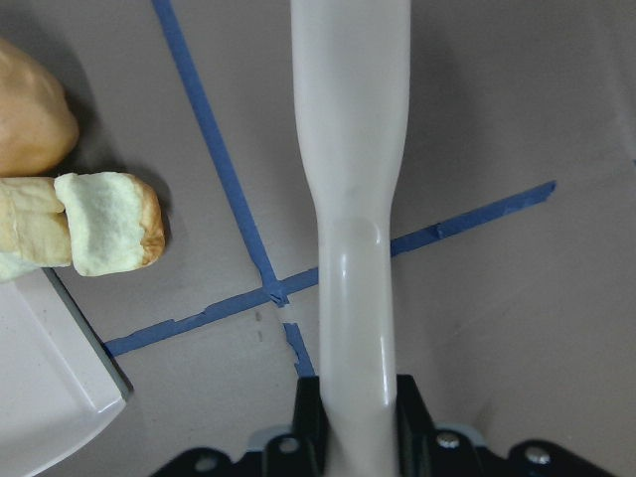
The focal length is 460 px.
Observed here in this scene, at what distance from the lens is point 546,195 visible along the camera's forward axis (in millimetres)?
278

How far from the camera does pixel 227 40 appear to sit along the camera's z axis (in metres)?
0.257

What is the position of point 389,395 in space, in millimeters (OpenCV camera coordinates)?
(20, 46, 137)

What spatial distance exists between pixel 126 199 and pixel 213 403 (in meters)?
0.132

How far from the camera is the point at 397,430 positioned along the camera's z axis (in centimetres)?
13.9

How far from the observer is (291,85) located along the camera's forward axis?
0.262 metres

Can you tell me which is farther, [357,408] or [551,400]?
[551,400]

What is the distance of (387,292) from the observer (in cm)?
14.1

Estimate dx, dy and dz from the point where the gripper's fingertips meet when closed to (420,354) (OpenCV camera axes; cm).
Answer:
(5.0, 1.4, 12.4)

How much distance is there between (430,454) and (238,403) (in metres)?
0.195

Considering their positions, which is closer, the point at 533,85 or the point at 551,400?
the point at 533,85

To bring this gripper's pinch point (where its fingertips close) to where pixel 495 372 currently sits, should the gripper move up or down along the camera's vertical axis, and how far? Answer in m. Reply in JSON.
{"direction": "down", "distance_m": 0.026}

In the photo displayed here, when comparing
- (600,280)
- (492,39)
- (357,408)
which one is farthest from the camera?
(600,280)

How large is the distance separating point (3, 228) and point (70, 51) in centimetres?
10.5

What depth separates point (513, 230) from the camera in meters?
0.279

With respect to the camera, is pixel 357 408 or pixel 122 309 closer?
pixel 357 408

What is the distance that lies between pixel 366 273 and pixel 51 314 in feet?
0.712

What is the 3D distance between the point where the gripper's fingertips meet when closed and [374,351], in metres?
0.034

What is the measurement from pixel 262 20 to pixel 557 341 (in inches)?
10.29

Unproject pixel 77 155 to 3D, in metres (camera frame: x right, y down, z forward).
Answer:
(-0.137, -0.047, 0.259)

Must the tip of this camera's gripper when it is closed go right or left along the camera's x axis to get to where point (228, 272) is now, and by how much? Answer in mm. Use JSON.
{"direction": "left", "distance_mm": 66}

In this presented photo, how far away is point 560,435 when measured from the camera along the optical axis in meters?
0.296

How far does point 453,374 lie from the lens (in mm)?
287

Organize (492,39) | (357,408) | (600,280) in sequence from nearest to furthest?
(357,408) → (492,39) → (600,280)

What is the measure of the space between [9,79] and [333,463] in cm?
20.9

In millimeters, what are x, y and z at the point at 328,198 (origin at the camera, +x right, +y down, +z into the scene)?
(3, -12, 141)

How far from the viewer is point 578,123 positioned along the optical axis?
0.274m
